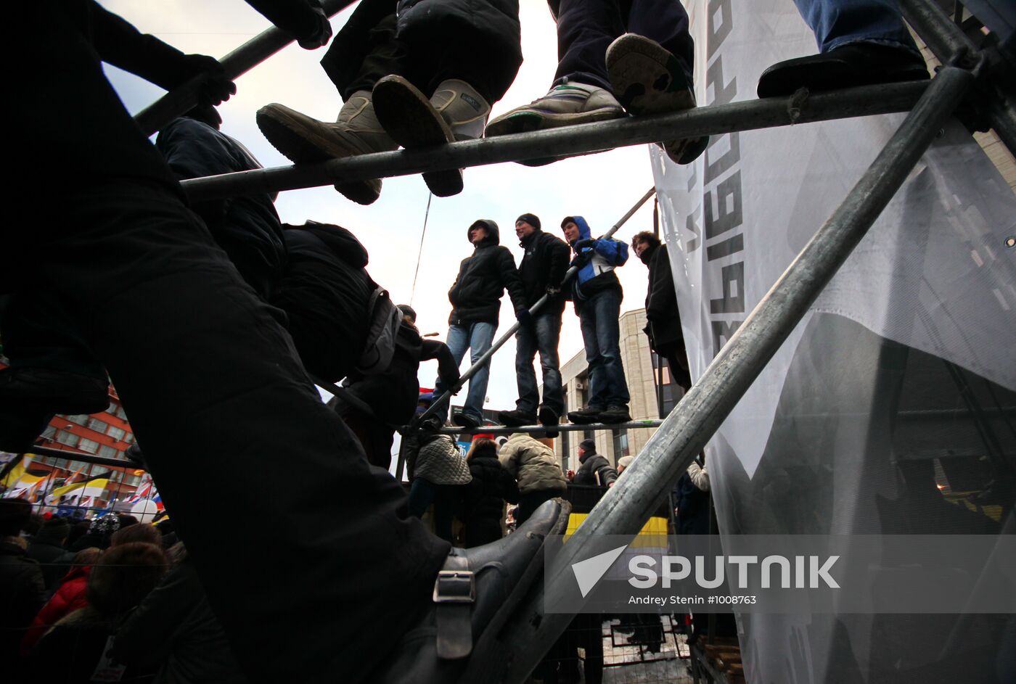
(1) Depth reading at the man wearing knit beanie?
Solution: 479cm
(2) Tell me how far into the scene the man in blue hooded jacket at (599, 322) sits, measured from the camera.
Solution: 436cm
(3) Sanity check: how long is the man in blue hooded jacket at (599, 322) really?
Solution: 155cm
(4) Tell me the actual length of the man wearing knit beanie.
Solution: 177cm
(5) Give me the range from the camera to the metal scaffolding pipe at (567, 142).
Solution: 154cm
